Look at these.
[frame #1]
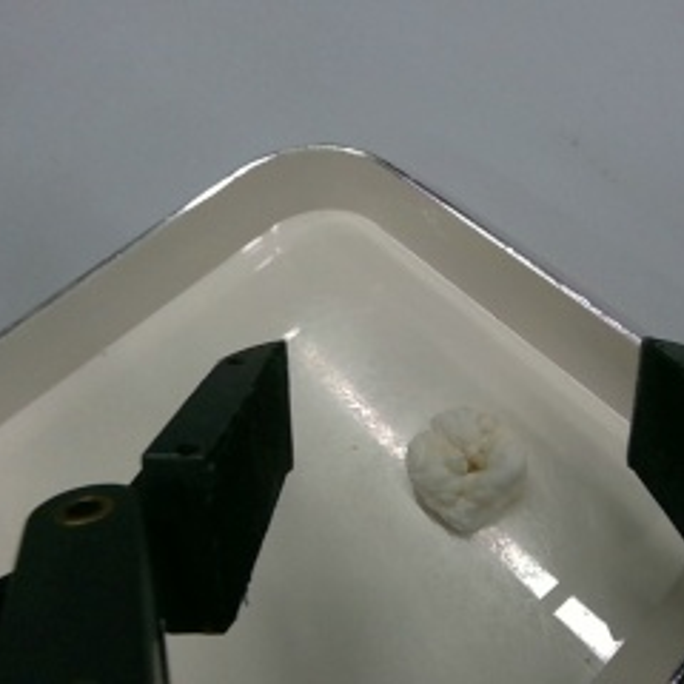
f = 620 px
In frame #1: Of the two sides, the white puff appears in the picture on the right.
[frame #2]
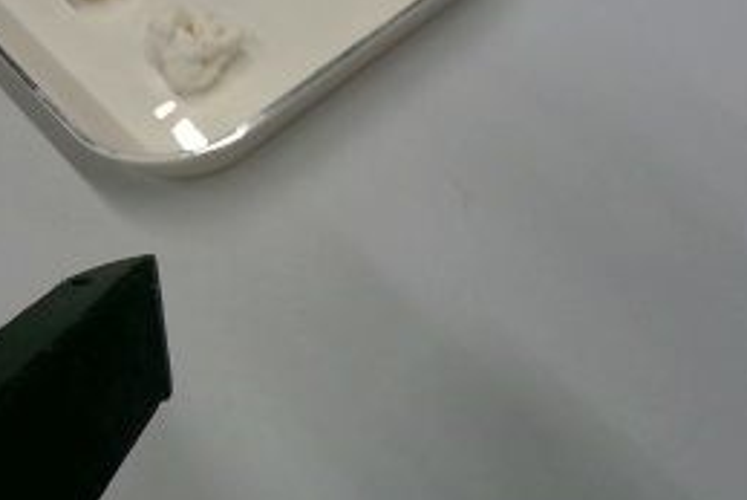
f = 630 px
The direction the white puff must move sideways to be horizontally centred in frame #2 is right.
